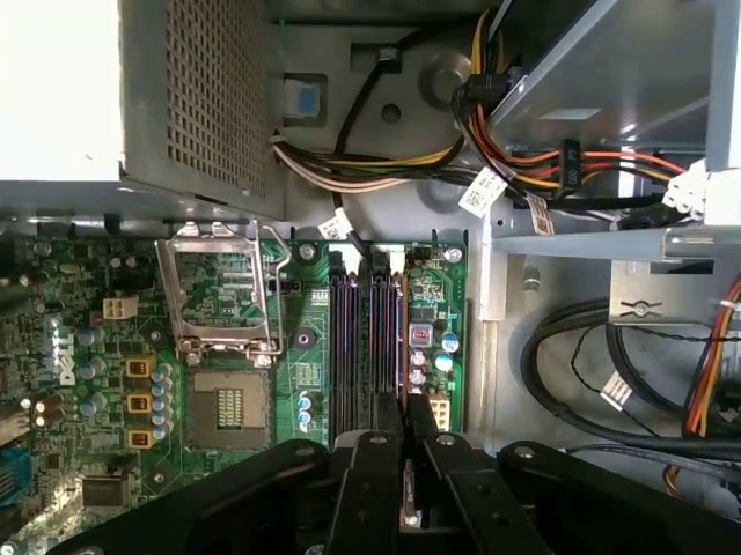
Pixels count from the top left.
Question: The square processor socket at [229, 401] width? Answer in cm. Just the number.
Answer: 4.1

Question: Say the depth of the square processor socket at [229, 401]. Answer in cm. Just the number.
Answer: 23.2

